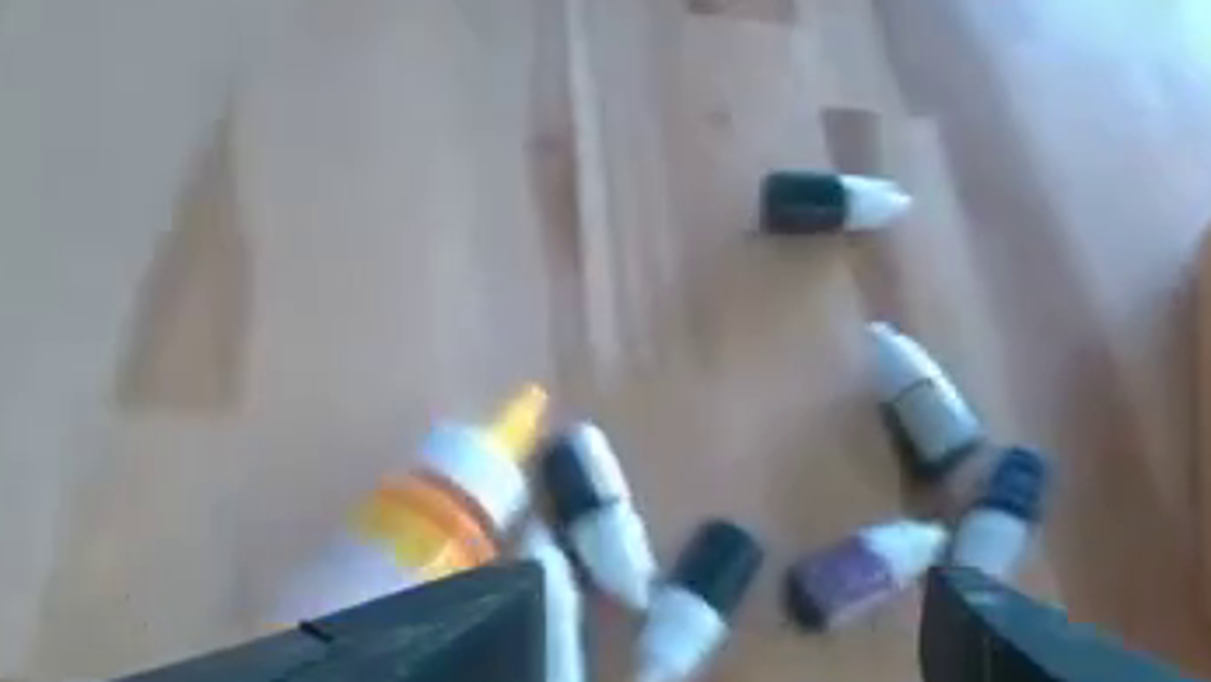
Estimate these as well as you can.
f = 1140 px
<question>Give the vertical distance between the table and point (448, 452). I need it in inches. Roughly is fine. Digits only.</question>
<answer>1</answer>
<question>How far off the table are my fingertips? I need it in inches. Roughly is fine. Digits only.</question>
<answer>7</answer>
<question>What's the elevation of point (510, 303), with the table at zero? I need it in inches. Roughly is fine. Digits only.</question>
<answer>0</answer>
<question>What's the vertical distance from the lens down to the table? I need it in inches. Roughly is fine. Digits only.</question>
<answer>11</answer>
